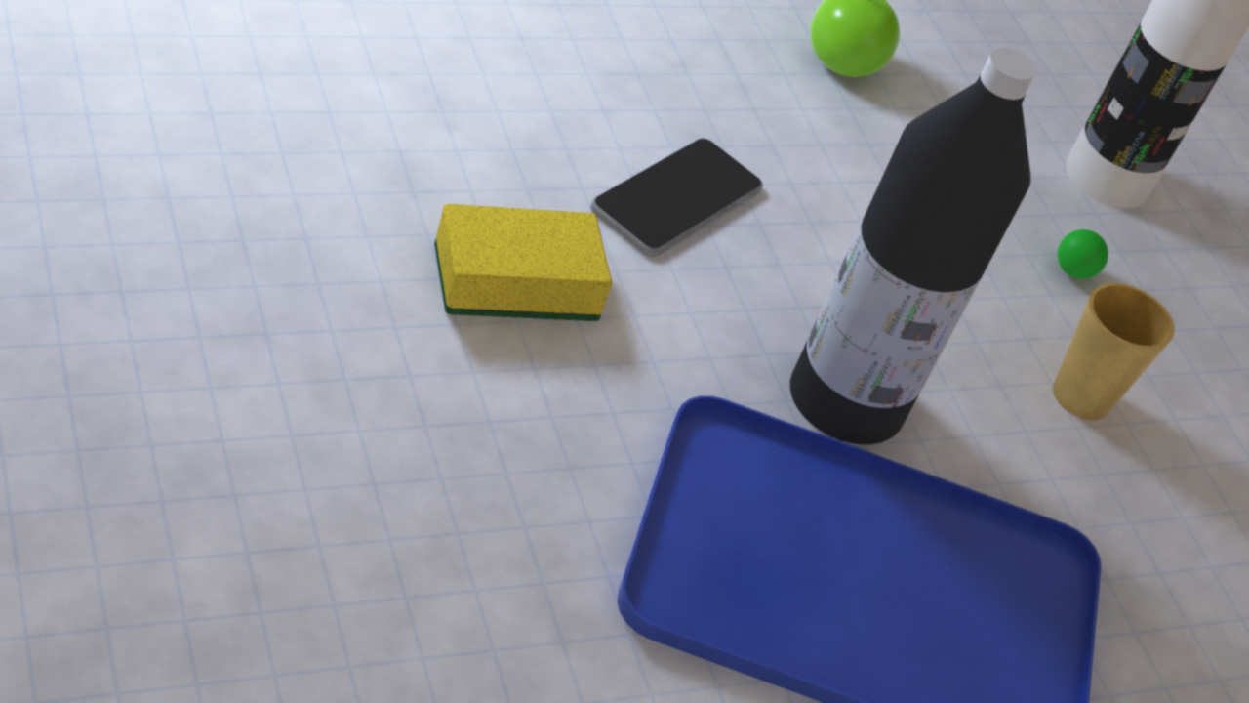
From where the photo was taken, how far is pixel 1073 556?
1.380m

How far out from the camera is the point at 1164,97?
1593mm

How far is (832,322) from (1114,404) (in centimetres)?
26.0

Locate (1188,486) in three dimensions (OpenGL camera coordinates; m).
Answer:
(0.414, -0.099, -1.462)

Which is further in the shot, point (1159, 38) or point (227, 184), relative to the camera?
point (1159, 38)

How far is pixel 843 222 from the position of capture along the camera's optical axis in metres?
1.571

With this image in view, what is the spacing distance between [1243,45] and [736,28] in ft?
1.746

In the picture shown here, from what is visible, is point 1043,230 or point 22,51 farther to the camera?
point 1043,230

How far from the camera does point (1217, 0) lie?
153.6cm

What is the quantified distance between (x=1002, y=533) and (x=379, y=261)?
1.562 feet

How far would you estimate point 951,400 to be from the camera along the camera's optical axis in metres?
1.461

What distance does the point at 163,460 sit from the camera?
1.242 m

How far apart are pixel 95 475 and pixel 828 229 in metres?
0.616

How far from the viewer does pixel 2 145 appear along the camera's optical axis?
4.576 ft

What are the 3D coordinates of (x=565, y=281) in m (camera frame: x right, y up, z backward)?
(-0.041, 0.049, -1.387)

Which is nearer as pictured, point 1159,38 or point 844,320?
point 844,320

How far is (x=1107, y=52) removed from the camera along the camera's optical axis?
1.837 meters
